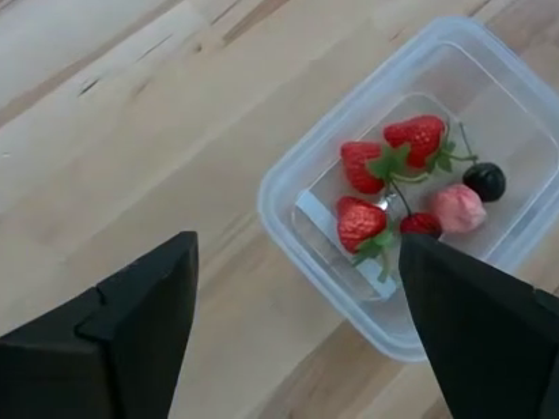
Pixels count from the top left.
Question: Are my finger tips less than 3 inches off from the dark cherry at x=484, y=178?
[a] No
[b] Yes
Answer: a

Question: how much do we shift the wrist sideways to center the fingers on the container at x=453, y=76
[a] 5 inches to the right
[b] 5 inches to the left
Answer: a

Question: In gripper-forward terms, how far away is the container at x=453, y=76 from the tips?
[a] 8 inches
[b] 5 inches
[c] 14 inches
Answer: a

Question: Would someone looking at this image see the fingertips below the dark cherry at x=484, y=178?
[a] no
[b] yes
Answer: b

